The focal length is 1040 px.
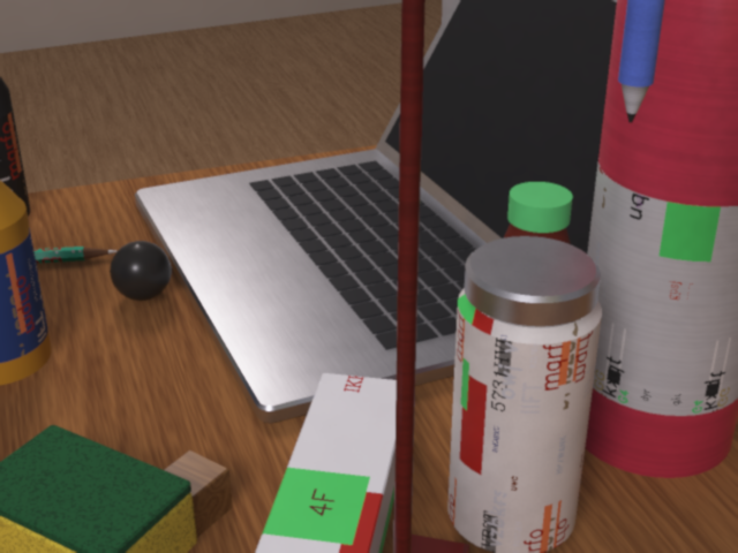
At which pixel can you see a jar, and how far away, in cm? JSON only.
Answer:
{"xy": [522, 392], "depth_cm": 43.5}

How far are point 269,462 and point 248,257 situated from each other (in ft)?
0.684

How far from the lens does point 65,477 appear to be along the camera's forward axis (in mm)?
479

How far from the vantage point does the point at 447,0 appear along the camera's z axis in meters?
2.685

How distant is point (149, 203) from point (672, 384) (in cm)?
44.3

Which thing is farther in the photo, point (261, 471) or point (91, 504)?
point (261, 471)

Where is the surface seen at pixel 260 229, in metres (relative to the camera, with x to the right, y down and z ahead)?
(-0.080, -0.034, 0.758)

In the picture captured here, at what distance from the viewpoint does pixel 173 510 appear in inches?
18.50

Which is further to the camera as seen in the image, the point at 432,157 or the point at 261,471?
the point at 432,157

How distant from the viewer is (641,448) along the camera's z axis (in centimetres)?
53.1

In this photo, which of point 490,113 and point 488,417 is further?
point 490,113

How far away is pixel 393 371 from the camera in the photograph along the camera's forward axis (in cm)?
60.0

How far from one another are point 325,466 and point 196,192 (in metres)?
0.376

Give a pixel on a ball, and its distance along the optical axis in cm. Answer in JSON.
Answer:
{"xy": [140, 271], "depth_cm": 66.8}

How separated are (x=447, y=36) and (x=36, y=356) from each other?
16.89 inches

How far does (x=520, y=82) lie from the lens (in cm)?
75.9

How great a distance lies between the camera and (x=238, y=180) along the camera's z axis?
2.740ft

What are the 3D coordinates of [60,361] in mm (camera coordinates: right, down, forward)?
(-187, 51, 631)

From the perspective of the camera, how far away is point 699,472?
0.539 m

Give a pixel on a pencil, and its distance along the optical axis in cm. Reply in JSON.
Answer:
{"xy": [68, 254], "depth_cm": 73.5}
